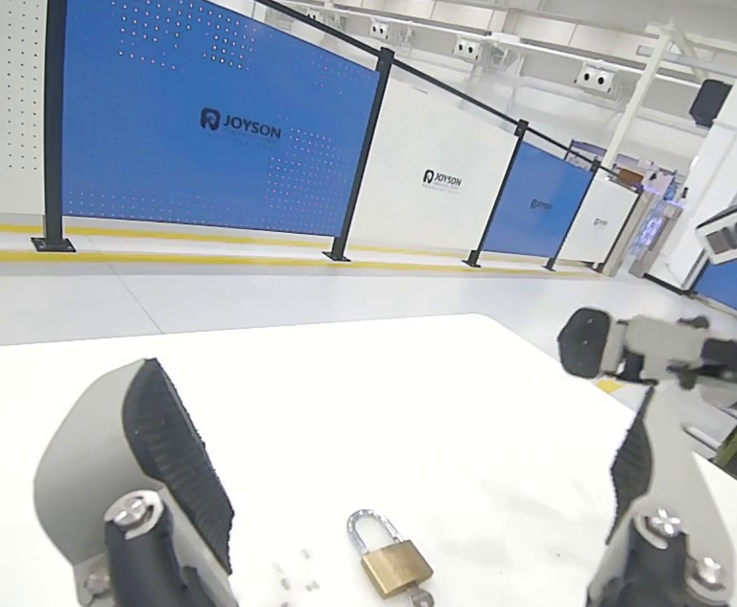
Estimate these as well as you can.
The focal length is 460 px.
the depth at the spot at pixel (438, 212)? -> Approximately 11.2 feet.
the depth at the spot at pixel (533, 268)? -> Approximately 14.2 feet.
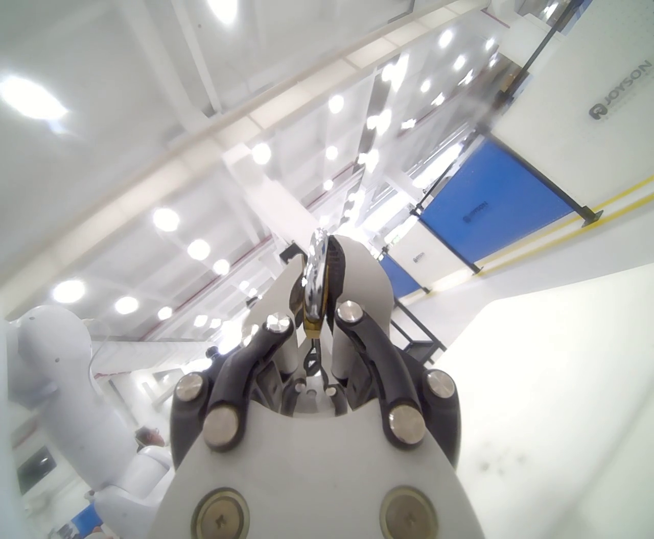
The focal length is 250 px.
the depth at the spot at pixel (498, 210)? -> Approximately 7.5 feet.
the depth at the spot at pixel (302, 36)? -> Approximately 9.2 feet.
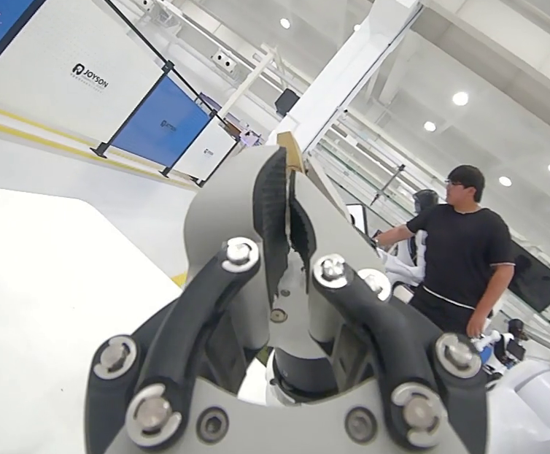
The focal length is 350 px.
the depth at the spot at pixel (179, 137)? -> Approximately 14.6 feet.
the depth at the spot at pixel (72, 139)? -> Approximately 10.2 feet.
